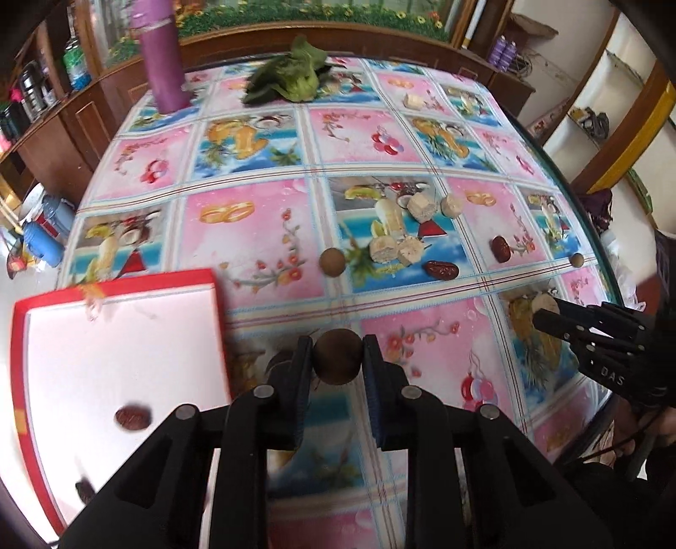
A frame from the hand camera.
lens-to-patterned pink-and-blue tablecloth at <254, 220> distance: 22 cm.
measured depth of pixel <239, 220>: 22 cm.
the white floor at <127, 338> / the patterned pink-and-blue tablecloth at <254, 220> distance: 15 cm.
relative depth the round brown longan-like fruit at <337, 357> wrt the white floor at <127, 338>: -5 cm.
